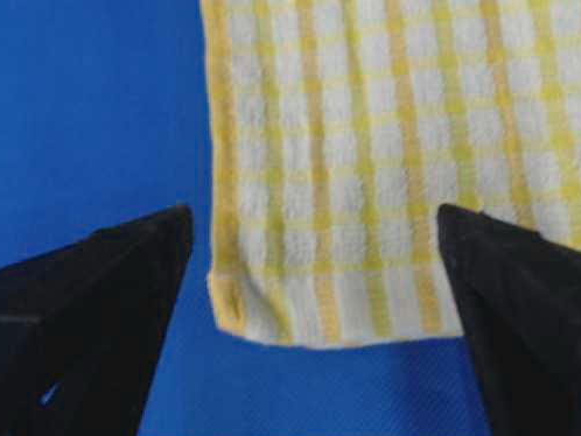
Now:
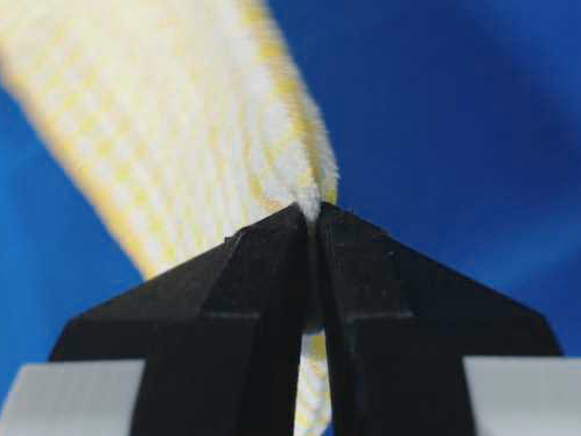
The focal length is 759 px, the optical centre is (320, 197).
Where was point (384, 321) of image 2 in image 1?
on the gripper
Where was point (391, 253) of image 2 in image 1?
on the gripper
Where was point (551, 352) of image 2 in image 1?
on the gripper
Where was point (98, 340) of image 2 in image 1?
on the gripper
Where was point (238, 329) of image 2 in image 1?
on the gripper
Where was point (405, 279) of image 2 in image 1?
on the gripper
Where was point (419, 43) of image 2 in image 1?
out of view
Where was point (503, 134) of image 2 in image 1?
out of view
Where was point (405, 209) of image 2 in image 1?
out of view
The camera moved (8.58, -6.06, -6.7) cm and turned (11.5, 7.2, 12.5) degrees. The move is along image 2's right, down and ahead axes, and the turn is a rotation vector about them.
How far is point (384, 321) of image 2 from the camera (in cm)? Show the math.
Same point in image 1: it moves with the camera, so can't triangulate
Depth ≈ 8.9 cm
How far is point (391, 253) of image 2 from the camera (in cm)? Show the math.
Same point in image 1: it moves with the camera, so can't triangulate
Depth ≈ 11.6 cm
